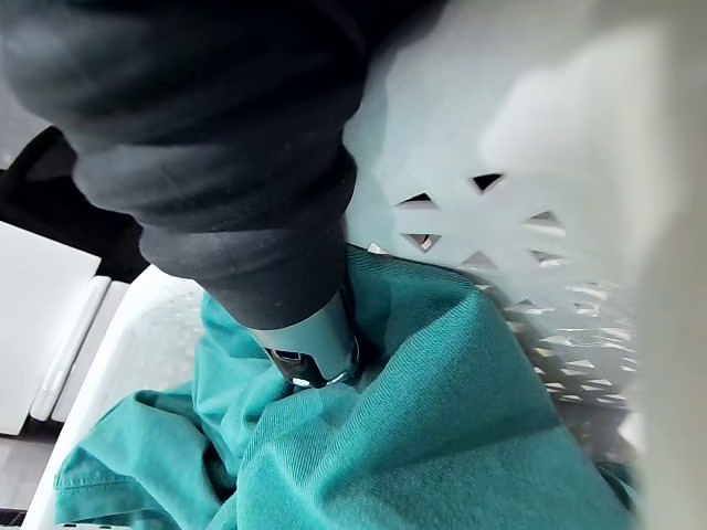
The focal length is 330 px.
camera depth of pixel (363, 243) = 86 millimetres
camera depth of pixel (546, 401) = 82 millimetres
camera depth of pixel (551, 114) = 46 millimetres
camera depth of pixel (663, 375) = 68 millimetres
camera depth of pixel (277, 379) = 106 millimetres
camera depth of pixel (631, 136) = 44 millimetres
